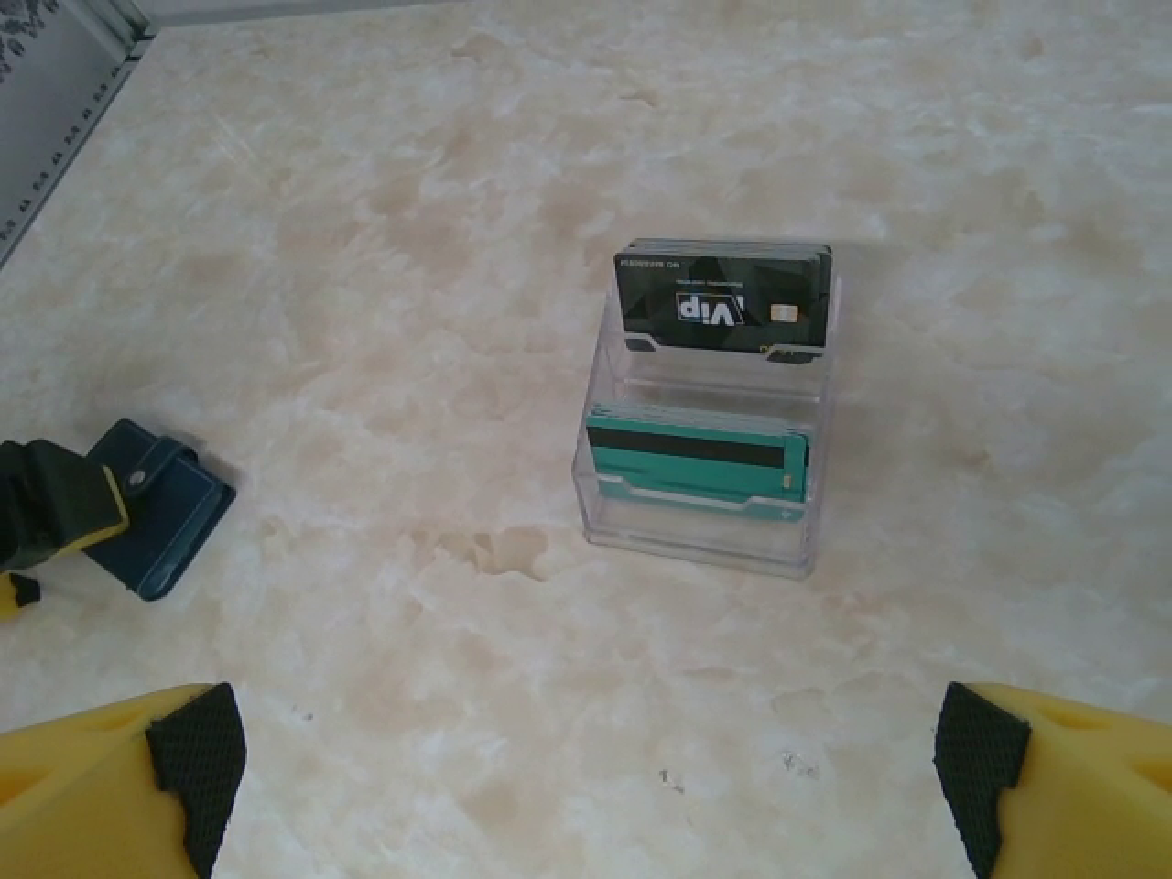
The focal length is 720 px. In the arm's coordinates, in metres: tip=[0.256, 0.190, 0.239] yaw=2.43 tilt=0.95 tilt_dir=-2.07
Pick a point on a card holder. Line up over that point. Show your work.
Card holder: at (176, 502)
Where the gripper would land: (745, 778)
Offset right in the image ≈ -0.301 m
Offset up in the image ≈ 0.145 m
Image right, in the arm's axes = (cos(yaw), sin(yaw)) = (cos(2.43), sin(2.43)) = (-0.757, 0.653)
Image up, in the arm's axes = (-sin(yaw), cos(yaw)) = (-0.653, -0.757)
Move = offset right * image right + offset up * image up = -0.301 * (-0.757, 0.653) + 0.145 * (-0.653, -0.757) = (0.133, -0.306) m
Goal = tip + move = (0.256, 0.190) + (0.133, -0.306) = (0.389, -0.116) m
Distance to move = sqrt(0.133^2 + (-0.306)^2) = 0.334 m
Lined up before the move (within 0.02 m)? 0.334 >= 0.02, so no
